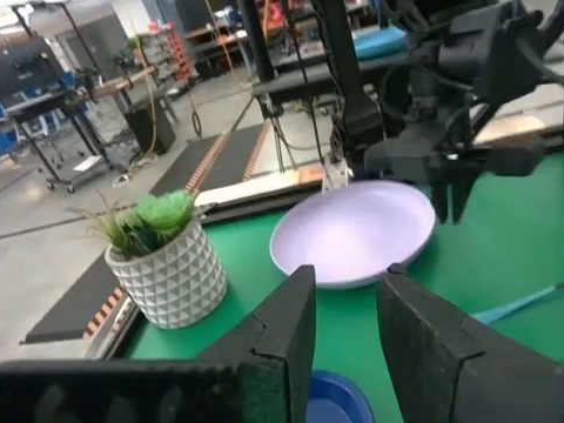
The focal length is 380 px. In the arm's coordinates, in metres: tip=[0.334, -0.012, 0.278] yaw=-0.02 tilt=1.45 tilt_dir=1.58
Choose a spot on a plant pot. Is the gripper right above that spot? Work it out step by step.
Plant pot: pixel (173, 281)
Going straight down, the gripper lands: below the picture
Offset right in the picture ≈ -0.244 m
Offset up in the picture ≈ 0.316 m
Picture right, in the arm's axes = (cos(yaw), sin(yaw)) = (cos(-0.02), sin(-0.02)) = (1.000, -0.020)
Picture up, in the arm's axes = (-sin(yaw), cos(yaw)) = (0.020, 1.000)
Move = offset right × picture right + offset up × picture up = -0.244 × (1.000, -0.020) + 0.316 × (0.020, 1.000) = (-0.238, 0.321) m
New position = tip + move = (0.334, -0.012) + (-0.238, 0.321) = (0.096, 0.309) m
Length of the move = √((-0.238)² + 0.321²) = 0.400 m
Lined up (within 0.02 m)? 0.400 ≥ 0.02, so no
